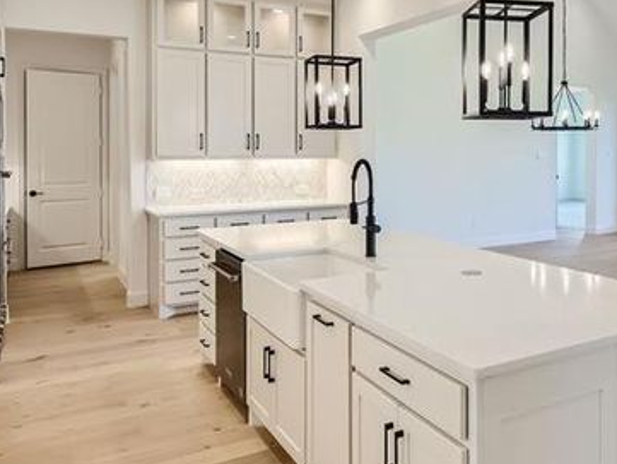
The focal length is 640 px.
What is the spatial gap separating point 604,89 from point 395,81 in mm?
3977

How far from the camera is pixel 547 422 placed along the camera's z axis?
169cm

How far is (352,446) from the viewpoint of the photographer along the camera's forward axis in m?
2.34

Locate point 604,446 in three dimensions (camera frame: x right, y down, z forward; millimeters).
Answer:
(843, 609, 1761)

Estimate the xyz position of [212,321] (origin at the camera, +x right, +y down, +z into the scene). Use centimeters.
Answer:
(-52, 51, 427)

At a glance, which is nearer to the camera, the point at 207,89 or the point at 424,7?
the point at 424,7

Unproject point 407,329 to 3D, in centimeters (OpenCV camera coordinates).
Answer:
(31, 28, 193)

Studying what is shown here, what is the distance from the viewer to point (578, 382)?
67.2 inches

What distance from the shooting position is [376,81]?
673 cm

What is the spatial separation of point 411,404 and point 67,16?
533 cm

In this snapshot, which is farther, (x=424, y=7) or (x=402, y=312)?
(x=424, y=7)

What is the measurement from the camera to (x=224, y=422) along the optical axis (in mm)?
3745

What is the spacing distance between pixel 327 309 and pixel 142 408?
6.42ft

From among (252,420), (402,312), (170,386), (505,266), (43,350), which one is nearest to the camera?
(402,312)

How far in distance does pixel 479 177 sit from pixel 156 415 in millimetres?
5821

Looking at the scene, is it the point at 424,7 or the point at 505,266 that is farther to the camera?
the point at 424,7

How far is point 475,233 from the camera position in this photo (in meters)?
8.64

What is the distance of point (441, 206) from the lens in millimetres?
8299

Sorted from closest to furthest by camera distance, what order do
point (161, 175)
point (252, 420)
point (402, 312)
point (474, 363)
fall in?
point (474, 363), point (402, 312), point (252, 420), point (161, 175)

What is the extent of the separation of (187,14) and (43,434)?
379 cm

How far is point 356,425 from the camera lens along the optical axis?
7.55 ft

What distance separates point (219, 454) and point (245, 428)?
0.88 ft

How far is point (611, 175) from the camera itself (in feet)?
31.5
